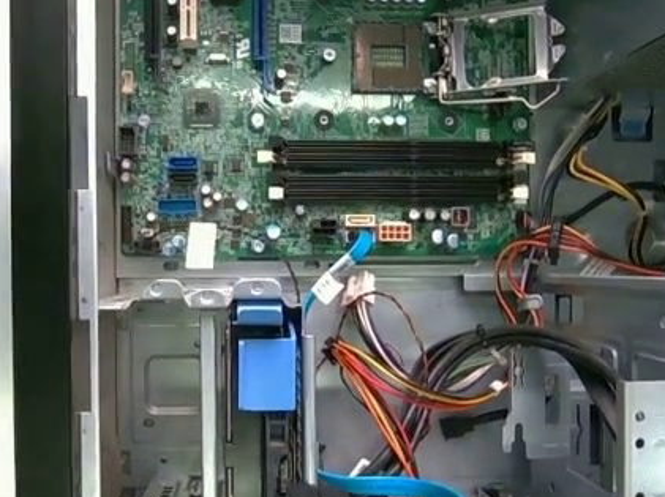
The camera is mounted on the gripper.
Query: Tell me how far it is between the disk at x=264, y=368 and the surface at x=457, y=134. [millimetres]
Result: 221
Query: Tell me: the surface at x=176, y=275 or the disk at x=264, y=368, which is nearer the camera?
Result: disk at x=264, y=368
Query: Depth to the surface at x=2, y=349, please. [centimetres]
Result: 36.3
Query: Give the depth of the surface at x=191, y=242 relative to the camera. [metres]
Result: 0.306
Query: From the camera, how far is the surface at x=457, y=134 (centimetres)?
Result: 38.9
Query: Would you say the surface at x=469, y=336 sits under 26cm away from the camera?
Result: no
